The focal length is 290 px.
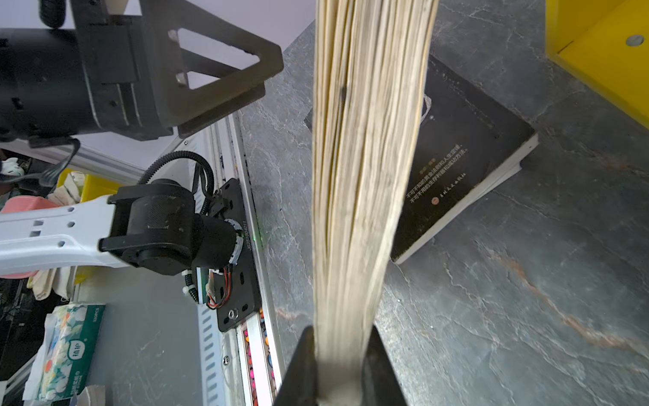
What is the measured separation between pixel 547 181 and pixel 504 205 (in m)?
0.035

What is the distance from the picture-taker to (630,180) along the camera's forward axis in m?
0.195

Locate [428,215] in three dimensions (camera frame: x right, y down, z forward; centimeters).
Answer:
(8.8, 0.9, 24.1)

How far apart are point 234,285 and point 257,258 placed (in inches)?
1.72

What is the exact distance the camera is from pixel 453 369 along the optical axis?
0.771ft

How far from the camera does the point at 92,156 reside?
607 mm

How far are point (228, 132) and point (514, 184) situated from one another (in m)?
0.459

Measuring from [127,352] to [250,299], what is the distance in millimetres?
301

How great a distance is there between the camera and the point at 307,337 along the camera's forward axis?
0.088 metres

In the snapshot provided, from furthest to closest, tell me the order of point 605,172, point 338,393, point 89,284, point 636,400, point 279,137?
point 89,284, point 279,137, point 605,172, point 636,400, point 338,393

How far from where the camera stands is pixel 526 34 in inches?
10.17

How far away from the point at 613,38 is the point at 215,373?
0.516 metres

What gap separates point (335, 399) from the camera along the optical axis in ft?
0.267

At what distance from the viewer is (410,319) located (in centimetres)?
26.3

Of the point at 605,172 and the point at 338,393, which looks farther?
the point at 605,172

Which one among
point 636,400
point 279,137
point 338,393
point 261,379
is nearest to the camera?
point 338,393

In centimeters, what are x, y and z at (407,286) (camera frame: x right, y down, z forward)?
(7.8, 7.1, 27.1)

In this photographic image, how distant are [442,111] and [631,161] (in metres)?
0.136

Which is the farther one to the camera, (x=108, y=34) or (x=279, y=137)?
(x=279, y=137)

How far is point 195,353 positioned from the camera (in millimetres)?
421

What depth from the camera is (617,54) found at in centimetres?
20.5

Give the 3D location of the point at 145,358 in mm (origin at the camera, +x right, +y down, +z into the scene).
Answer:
(-279, 225, 487)

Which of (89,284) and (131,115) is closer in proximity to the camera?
(131,115)
